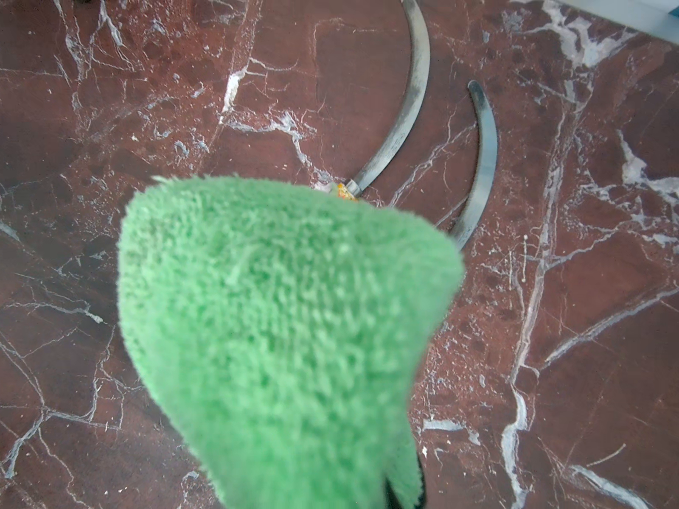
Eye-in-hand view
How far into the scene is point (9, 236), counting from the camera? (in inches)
Approximately 10.5 inches
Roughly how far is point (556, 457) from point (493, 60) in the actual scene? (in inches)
Approximately 12.4 inches
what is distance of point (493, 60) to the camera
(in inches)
Approximately 9.8 inches
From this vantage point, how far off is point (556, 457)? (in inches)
Approximately 10.0 inches
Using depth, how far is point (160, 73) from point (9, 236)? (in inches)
Approximately 8.6 inches
